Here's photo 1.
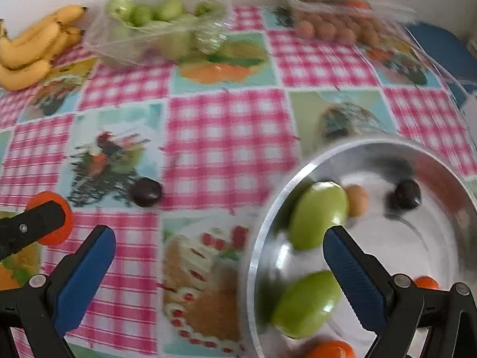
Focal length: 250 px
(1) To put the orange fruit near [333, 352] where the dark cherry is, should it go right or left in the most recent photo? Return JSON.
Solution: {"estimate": "left"}
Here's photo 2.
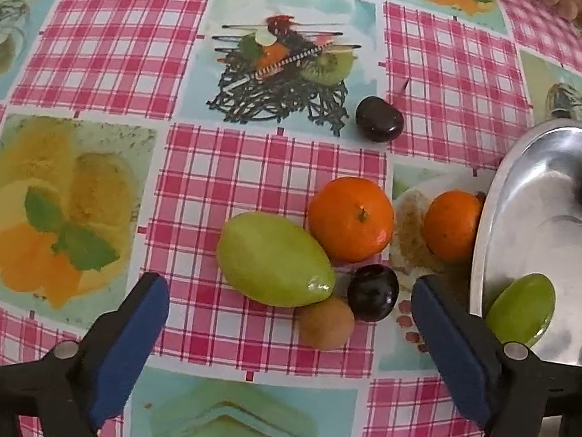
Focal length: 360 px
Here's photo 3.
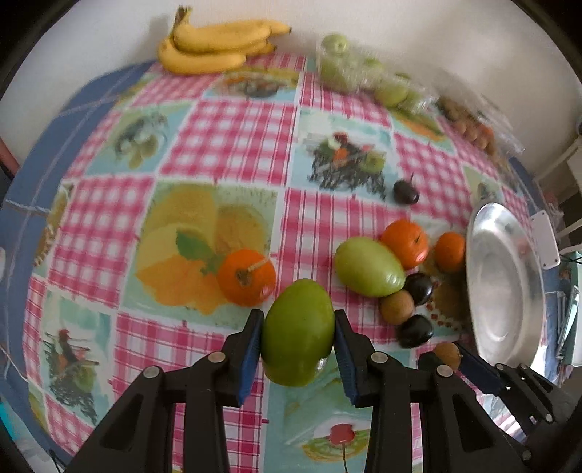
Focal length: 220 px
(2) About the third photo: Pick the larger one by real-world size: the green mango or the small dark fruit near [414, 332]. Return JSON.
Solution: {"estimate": "green mango"}
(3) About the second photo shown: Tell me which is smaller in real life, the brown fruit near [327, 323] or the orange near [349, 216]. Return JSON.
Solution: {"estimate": "brown fruit"}
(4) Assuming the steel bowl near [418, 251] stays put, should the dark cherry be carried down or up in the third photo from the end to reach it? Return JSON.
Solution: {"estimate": "down"}
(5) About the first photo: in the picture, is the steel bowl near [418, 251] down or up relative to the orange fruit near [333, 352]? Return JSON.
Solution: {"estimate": "up"}
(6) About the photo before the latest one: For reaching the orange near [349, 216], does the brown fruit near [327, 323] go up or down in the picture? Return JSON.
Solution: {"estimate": "up"}
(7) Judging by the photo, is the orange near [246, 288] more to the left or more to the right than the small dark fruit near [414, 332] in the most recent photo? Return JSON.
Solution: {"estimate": "left"}
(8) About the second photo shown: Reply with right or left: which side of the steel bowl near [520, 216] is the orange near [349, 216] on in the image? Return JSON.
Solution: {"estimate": "left"}
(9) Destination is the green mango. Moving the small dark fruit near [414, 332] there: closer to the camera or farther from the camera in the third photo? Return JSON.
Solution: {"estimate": "closer"}
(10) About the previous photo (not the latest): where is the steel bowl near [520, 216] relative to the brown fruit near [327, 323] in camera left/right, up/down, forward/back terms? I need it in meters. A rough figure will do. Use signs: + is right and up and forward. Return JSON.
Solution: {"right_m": 0.13, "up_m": 0.04, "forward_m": 0.05}
